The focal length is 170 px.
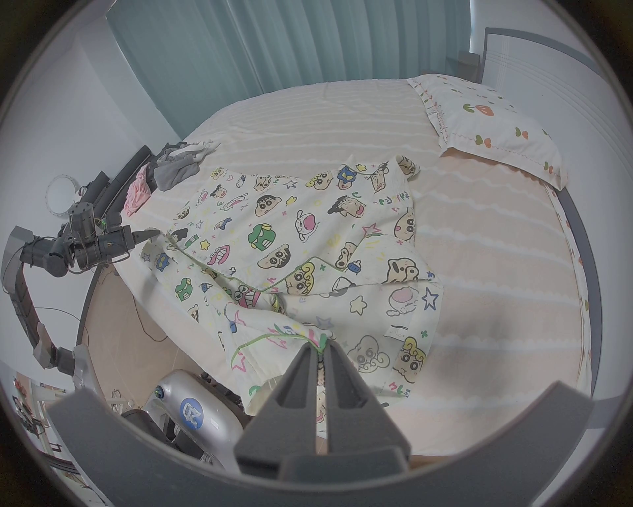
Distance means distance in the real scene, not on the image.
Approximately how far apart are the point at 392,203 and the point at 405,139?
269 mm

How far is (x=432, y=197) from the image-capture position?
252mm

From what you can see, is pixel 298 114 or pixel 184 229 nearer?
pixel 184 229

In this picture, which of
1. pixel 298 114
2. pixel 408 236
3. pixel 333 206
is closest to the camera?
pixel 408 236

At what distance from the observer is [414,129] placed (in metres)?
0.355

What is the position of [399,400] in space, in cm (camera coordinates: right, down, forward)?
(8.8, 15.4, 13.5)

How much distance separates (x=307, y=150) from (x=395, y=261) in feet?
1.164

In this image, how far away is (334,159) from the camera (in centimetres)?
35.0

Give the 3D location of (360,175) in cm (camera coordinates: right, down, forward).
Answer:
(8.3, -14.6, 29.7)

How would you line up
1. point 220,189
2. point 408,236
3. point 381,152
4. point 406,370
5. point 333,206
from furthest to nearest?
point 220,189 → point 381,152 → point 333,206 → point 408,236 → point 406,370

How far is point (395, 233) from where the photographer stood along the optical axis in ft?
0.730

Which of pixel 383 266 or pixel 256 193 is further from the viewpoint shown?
pixel 256 193

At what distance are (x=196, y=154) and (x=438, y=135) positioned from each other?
0.821 m

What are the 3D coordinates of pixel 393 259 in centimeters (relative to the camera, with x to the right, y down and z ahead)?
(9.5, 0.7, 19.8)

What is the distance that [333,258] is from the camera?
0.776 ft

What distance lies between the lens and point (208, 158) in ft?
1.789

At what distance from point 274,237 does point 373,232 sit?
0.519ft

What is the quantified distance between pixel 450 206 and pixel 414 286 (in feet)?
0.544

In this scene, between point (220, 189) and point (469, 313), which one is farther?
point (220, 189)

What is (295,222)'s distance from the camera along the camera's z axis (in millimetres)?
281

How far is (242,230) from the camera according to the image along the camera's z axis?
0.307 meters

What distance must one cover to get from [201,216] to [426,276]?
46.8 centimetres

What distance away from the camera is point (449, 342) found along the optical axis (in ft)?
0.527
